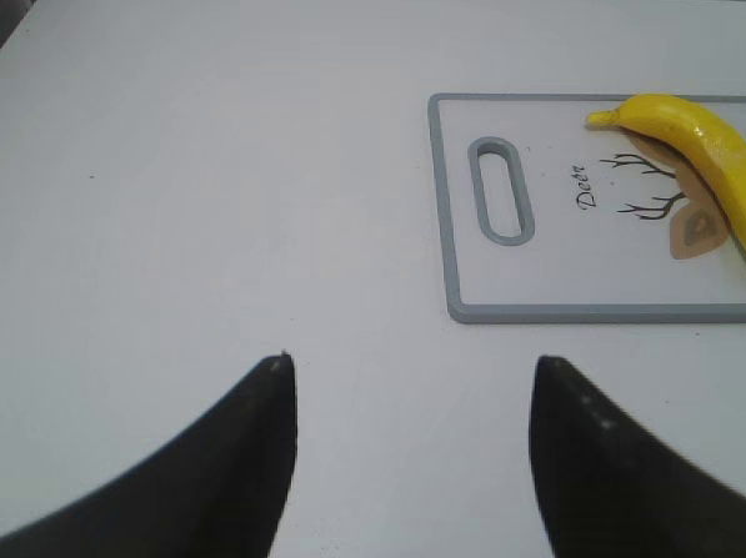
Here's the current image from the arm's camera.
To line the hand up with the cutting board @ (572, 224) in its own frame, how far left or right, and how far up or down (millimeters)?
It's 118 millimeters right and 72 millimeters down in the gripper's frame.
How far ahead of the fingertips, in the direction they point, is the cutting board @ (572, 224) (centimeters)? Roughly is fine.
Estimated 32 centimeters.
